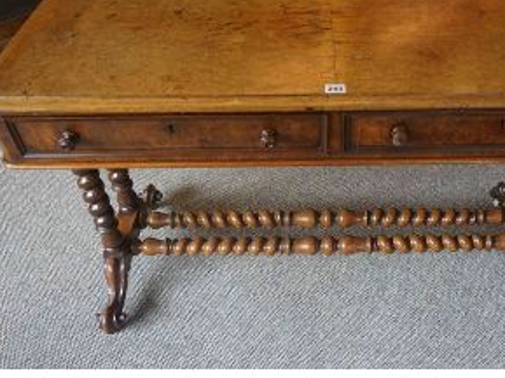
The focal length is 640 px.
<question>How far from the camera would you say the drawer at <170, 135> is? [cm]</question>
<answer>I'd say 110.9 centimeters.</answer>
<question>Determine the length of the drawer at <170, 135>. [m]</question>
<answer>Approximately 0.536 meters.</answer>
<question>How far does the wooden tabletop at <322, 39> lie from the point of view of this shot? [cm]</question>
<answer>Roughly 117.7 centimeters.</answer>
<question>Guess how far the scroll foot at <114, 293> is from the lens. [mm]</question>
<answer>That's 1435 millimeters.</answer>
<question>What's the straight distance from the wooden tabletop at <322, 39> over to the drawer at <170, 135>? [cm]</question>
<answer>~32.3 centimeters</answer>
